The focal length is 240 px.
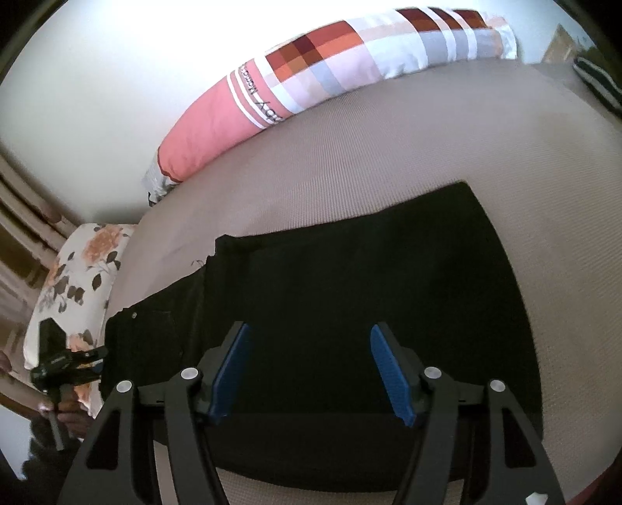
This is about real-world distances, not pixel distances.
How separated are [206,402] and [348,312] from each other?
12.4 cm

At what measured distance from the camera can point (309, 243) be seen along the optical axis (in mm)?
220

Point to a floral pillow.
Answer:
[78,280]

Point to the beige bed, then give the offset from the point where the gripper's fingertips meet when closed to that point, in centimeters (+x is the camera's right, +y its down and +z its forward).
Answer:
(389, 148), offset (9.0, -17.0, 11.3)

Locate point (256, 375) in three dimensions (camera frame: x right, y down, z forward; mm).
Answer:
(-44, 91, 178)

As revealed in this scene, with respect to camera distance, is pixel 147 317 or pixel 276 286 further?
pixel 147 317

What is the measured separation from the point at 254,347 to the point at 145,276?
34.9cm

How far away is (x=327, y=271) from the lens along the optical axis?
196 mm

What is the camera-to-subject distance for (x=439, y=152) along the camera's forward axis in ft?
0.671

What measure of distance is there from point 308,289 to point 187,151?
0.498m

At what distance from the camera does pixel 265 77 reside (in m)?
0.338

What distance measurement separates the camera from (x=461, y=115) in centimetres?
21.6

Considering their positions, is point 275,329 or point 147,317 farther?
point 147,317

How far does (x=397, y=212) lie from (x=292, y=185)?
14.9 centimetres

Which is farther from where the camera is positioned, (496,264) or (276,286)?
(276,286)

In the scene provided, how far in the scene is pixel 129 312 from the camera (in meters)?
0.288

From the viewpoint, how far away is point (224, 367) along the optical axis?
8.0 centimetres

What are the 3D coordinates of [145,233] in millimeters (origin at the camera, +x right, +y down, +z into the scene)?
(-444, -84, 534)

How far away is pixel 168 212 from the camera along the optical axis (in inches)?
19.62
